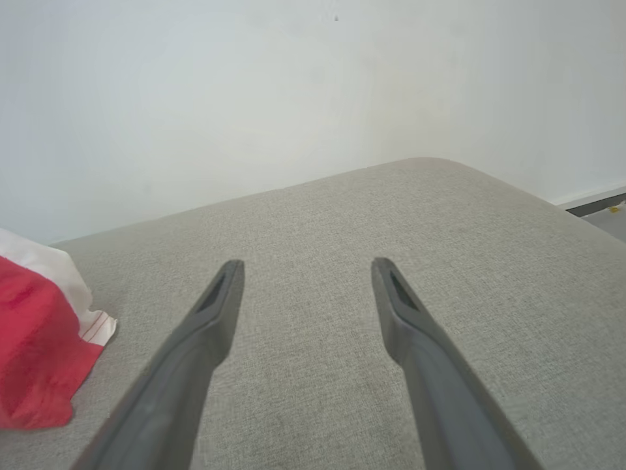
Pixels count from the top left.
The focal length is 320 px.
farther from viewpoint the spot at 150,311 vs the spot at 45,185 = the spot at 45,185
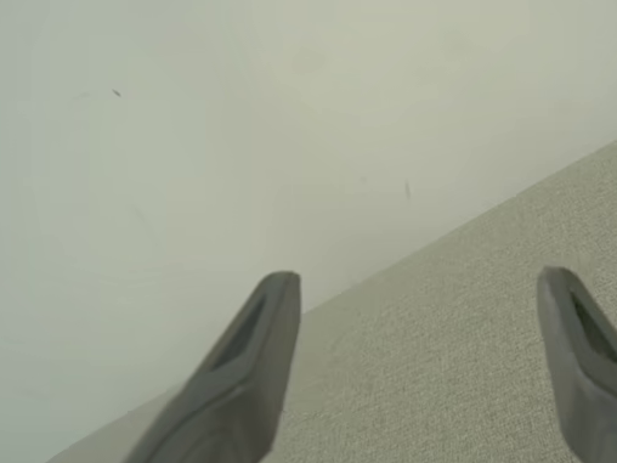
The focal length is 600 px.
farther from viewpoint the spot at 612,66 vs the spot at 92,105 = the spot at 92,105
